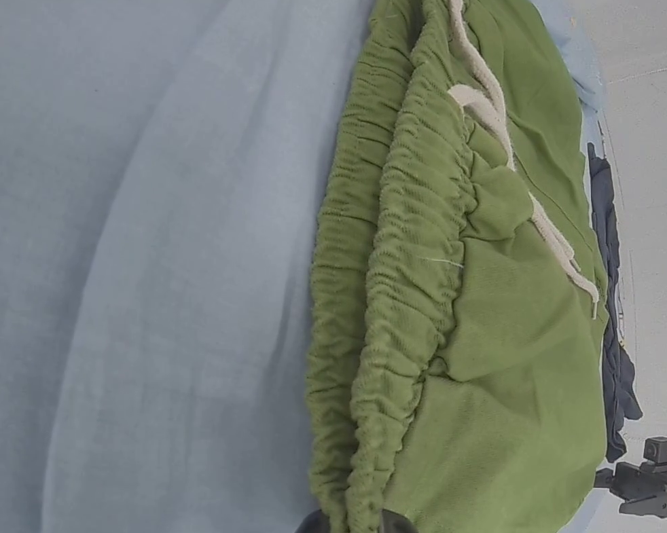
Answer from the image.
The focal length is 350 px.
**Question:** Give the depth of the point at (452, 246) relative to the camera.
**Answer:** 10.2cm

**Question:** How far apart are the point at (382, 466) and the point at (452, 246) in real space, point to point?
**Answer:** 6.5cm

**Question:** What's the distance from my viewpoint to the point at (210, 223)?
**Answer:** 7.8cm

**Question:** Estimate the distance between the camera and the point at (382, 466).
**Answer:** 7.5cm

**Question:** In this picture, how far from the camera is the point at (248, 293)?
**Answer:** 8.1cm

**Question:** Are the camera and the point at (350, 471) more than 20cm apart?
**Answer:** no

